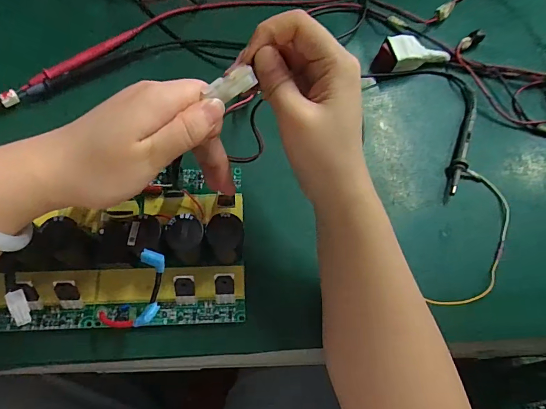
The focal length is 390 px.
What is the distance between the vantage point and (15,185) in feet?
0.626

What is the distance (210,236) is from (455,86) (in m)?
0.316

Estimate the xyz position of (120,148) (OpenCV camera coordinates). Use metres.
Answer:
(-0.082, -0.030, 0.204)

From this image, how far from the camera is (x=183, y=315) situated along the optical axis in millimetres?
311

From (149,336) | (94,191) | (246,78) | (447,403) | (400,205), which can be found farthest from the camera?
(400,205)

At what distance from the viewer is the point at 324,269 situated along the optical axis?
0.291 meters

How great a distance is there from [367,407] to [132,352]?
188mm

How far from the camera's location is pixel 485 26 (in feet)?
1.471

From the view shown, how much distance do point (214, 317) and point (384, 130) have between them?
0.246m

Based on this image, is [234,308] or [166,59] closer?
[234,308]

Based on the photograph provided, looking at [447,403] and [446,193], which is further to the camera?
[446,193]

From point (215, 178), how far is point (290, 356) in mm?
168

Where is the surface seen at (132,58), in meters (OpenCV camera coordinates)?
(-0.146, -0.151, 0.393)

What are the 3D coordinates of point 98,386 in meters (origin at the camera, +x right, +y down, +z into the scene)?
(-0.252, 0.263, 0.548)

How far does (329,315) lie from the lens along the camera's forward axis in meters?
0.297

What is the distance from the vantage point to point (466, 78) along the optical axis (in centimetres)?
42.8

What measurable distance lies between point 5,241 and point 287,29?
0.201m

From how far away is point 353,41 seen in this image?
16.86 inches

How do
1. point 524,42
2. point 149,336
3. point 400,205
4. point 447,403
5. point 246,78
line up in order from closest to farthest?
point 246,78, point 447,403, point 149,336, point 400,205, point 524,42

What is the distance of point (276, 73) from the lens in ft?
0.800

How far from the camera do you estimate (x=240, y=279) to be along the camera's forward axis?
0.327m

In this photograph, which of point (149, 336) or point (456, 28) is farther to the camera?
point (456, 28)

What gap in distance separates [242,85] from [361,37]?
0.250m
